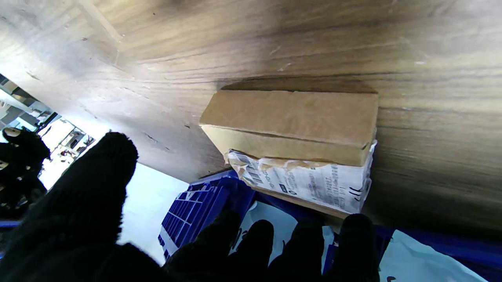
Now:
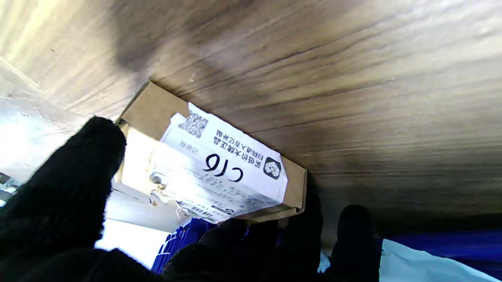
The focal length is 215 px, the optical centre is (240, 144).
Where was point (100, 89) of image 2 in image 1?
[184, 56]
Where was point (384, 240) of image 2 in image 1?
[396, 231]
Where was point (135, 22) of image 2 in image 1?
[254, 12]
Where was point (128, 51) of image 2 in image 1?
[234, 33]
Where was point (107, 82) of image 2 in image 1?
[196, 52]
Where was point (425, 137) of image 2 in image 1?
[473, 160]
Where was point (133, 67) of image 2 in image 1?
[229, 46]
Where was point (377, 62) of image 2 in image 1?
[463, 96]
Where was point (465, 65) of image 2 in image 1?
out of view
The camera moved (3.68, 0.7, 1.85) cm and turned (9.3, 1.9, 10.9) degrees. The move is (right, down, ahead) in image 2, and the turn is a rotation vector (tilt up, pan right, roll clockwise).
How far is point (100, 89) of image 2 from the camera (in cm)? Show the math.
Match in image 1: (184, 56)
Lens distortion: small
Corrected for the turn = (184, 56) rotated by (-9.3, -1.9, -10.9) degrees = (167, 106)
Parallax in x = 167 - 100 = 67 px
Pixels from centre = 167 - 240 = -73 px
Depth = (focal length * move right - pixels from centre * move ahead) / parallax = (215 * 3.68 - (-73) * 1.85) / 67 = (791.2 - (-135.05)) / 67 = 926.25 / 67 = 13.8 cm
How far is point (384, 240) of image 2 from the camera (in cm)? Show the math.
Match in image 1: (396, 231)
Lens distortion: small
Corrected for the turn = (396, 231) rotated by (-9.3, -1.9, -10.9) degrees = (413, 239)
Parallax in x = 413 - 384 = 29 px
Pixels from centre = 413 - 240 = 173 px
Depth = (focal length * move right - pixels from centre * move ahead) / parallax = (215 * 3.68 - 173 * 1.85) / 29 = (791.2 - 320.05) / 29 = 471.15 / 29 = 16.2 cm
